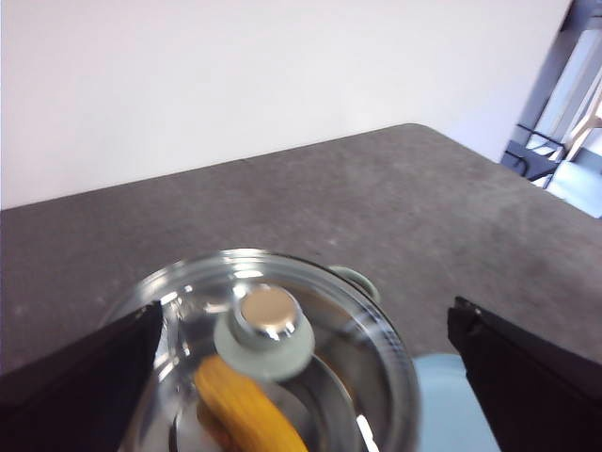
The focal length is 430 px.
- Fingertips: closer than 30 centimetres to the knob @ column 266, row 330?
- Yes
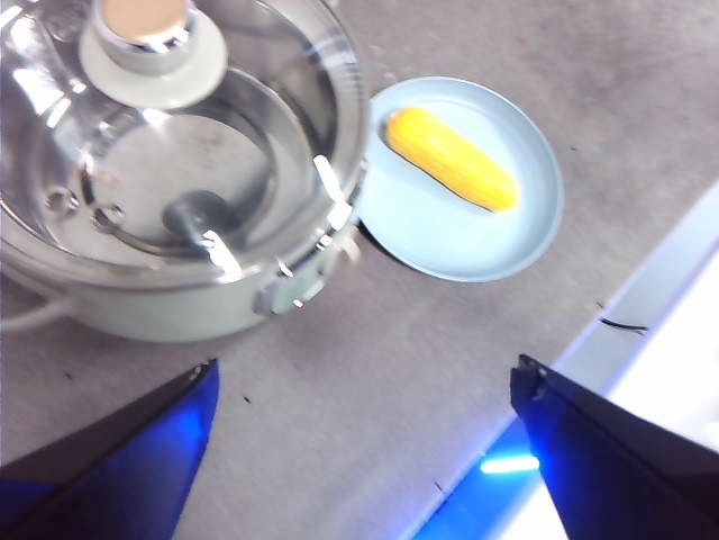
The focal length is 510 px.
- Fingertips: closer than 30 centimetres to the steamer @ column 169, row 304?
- Yes
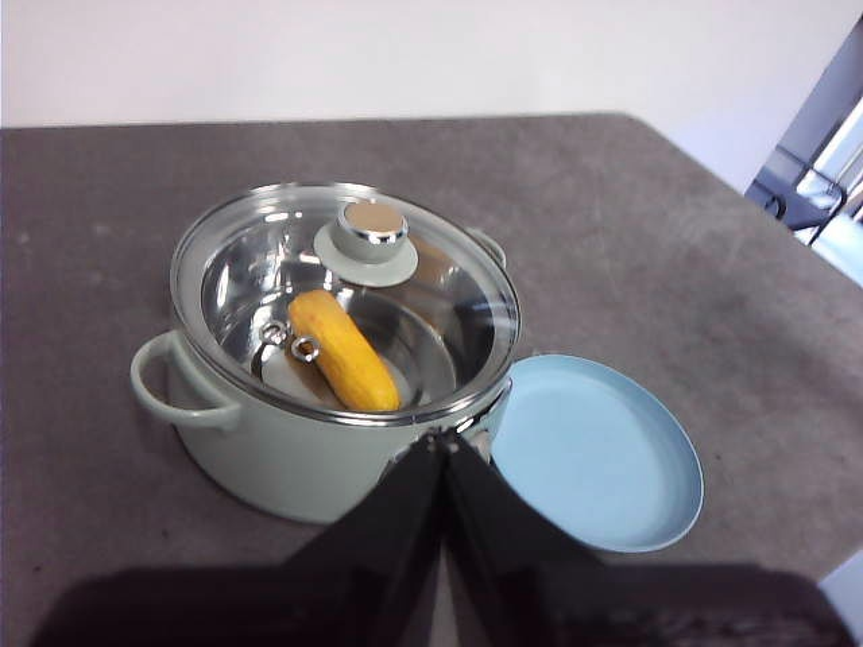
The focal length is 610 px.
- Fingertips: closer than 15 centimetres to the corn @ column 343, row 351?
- No
